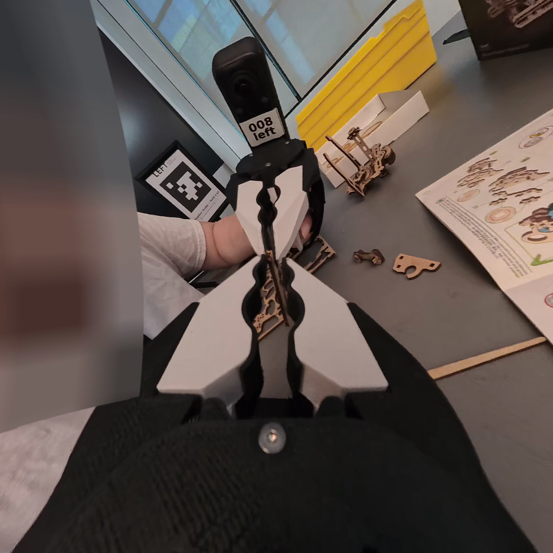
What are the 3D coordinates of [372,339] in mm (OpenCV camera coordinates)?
(33, 21, 78)

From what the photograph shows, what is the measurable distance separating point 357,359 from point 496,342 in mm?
113

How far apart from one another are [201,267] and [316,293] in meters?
0.403

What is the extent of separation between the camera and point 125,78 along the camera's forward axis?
1214 millimetres

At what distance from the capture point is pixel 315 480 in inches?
1.74

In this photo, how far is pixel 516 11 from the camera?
250 millimetres

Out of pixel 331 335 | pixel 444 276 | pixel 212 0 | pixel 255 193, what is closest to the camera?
pixel 331 335

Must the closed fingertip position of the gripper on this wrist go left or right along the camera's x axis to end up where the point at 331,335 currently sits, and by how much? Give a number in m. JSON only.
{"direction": "right", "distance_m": 0.020}

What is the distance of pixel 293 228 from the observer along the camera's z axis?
0.169m

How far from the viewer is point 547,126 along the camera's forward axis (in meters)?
0.186

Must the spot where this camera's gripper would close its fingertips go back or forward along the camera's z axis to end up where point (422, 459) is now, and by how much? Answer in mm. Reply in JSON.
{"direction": "back", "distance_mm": 106}

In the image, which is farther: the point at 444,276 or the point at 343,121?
the point at 343,121

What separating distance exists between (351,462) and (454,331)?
139 mm

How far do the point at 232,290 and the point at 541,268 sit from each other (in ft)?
0.565

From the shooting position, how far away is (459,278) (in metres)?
0.165

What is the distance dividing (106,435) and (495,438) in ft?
0.509

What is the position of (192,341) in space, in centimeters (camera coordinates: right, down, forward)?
(-2.8, 2.2, 7.8)

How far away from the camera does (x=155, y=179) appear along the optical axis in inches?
34.67

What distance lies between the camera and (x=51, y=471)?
0.679ft

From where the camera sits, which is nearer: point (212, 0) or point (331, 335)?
point (331, 335)

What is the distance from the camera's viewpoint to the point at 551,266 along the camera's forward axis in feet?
0.424

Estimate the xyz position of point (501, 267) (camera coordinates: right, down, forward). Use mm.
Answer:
(138, -6, 142)

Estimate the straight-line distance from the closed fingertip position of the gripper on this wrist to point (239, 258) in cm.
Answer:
31.8

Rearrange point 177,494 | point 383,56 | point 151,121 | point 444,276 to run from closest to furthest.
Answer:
point 177,494 → point 444,276 → point 383,56 → point 151,121

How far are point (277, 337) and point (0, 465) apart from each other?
10.00 inches

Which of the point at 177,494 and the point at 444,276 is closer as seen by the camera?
the point at 177,494

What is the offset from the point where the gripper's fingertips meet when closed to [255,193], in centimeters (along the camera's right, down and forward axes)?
(-1.7, -6.0, 5.0)
